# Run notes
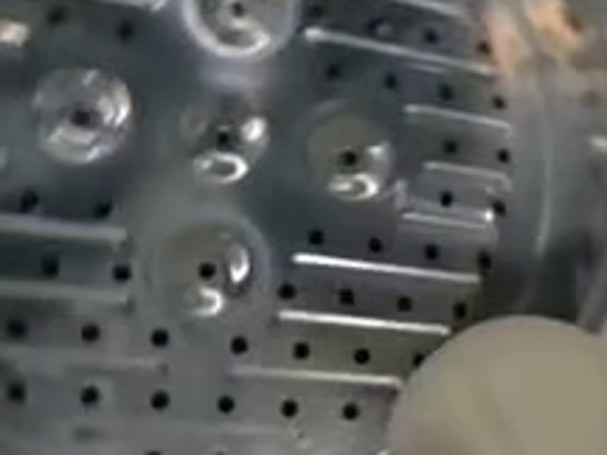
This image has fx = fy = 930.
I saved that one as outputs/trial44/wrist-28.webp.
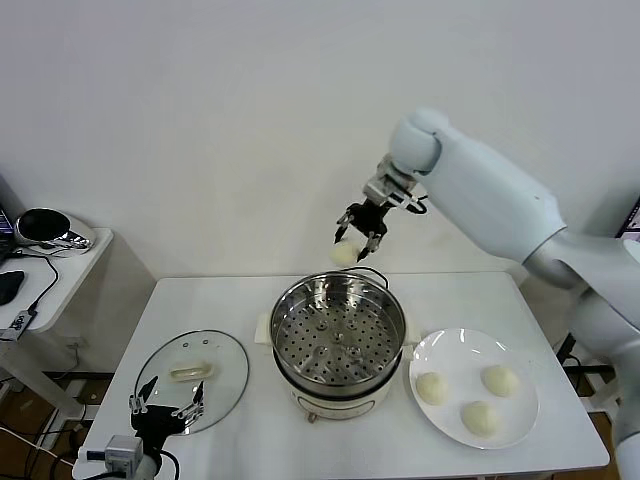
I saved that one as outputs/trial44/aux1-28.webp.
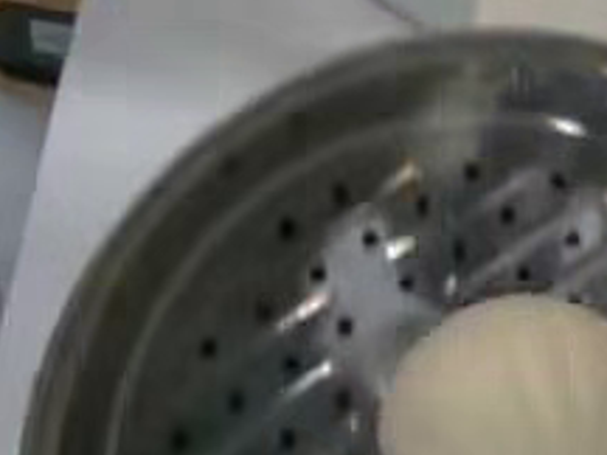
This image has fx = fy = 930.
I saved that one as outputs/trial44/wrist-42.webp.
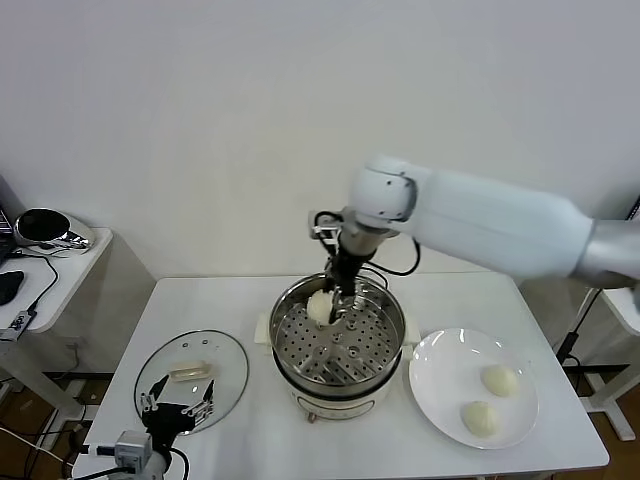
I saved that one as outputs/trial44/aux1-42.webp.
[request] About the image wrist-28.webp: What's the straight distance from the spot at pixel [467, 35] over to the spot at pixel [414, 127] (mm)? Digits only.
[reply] 48
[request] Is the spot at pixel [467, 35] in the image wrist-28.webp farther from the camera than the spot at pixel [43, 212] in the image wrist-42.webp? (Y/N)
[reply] N
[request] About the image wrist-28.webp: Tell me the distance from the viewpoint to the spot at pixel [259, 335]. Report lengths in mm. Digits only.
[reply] 374
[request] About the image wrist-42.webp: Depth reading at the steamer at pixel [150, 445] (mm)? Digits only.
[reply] 356
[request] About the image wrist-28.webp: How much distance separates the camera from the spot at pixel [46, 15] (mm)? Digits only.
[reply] 370
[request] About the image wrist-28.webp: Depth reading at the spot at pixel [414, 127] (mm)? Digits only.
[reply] 390
